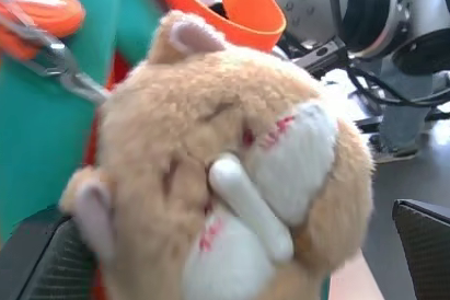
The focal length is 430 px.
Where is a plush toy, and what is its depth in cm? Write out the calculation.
Location: (223, 200)
Edges: (98, 146), (330, 273)
Size in the image = √((330 − 98)² + (273 − 146)²) = 264 px
Actual size ≈ 5.6 cm
Distance from the camera = focal length × actual size ÷ size in the image = 430 × 5.6 ÷ 264 = 9.1 cm
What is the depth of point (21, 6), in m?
0.093
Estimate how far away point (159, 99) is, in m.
0.090
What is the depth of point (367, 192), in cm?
9.1
